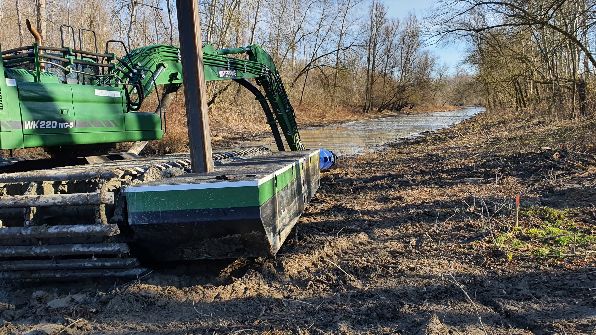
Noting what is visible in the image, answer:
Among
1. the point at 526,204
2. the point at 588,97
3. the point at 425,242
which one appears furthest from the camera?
the point at 588,97

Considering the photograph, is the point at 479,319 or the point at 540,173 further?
the point at 540,173

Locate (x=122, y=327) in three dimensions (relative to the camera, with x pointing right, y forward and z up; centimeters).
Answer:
(-123, 296, -112)

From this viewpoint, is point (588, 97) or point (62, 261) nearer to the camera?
point (62, 261)

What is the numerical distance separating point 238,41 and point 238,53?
17.8 metres

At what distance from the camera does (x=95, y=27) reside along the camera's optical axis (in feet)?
87.4

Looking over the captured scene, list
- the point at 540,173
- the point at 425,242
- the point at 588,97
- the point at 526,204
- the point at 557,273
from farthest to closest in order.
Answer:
the point at 588,97, the point at 540,173, the point at 526,204, the point at 425,242, the point at 557,273

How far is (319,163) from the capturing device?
7369 millimetres

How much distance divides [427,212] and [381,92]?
49.4 meters

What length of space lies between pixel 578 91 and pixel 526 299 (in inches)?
537

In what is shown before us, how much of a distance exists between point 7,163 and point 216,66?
3.09 meters

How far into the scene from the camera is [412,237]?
4.52 m

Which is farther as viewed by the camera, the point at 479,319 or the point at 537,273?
the point at 537,273

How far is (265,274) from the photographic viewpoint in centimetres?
373

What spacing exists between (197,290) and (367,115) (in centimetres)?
4443

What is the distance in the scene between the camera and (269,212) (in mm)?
3457

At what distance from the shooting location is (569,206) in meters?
5.07

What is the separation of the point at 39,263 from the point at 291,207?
232 centimetres

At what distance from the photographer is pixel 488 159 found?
9065 millimetres

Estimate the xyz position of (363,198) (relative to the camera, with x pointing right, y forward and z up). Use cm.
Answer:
(105, 667, -50)

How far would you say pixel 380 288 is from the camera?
10.9 ft

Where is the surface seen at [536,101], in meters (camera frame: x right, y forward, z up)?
(10.79, 18.78, 2.98)

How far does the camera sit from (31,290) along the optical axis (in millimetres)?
3721
